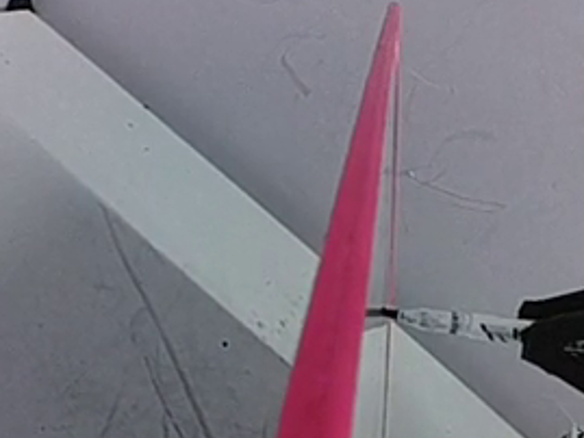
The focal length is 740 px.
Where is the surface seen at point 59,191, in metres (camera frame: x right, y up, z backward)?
(-0.174, 0.023, -0.538)

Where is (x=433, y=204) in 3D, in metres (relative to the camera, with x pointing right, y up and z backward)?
(0.133, 0.014, -0.690)

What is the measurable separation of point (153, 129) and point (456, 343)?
361 millimetres

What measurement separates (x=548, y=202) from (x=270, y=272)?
0.859 feet

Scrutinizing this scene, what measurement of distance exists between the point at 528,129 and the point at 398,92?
4.89 inches

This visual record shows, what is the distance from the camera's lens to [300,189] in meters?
0.73

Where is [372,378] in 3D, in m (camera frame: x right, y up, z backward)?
(0.067, -0.132, -0.601)

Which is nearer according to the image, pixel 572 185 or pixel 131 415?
pixel 131 415

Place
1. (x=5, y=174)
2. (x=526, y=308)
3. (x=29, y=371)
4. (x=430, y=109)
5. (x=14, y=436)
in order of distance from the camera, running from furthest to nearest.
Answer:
(x=430, y=109) → (x=5, y=174) → (x=29, y=371) → (x=14, y=436) → (x=526, y=308)

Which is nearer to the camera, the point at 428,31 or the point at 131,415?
the point at 131,415

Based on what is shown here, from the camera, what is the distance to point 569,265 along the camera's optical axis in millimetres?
658

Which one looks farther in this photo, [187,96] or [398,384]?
[187,96]

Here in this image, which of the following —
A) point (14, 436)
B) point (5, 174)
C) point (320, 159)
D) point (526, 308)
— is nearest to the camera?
point (526, 308)

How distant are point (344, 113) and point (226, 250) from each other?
0.18 meters

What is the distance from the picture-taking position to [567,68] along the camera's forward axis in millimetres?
618

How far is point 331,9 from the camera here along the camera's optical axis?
67.9 cm

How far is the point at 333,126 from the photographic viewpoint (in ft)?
2.32

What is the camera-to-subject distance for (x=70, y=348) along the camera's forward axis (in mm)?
425

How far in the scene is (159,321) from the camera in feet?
1.62

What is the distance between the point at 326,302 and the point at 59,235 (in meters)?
0.46

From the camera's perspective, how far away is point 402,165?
2.271 ft

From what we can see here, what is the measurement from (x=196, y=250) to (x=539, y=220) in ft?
1.03

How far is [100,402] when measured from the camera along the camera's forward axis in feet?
1.34
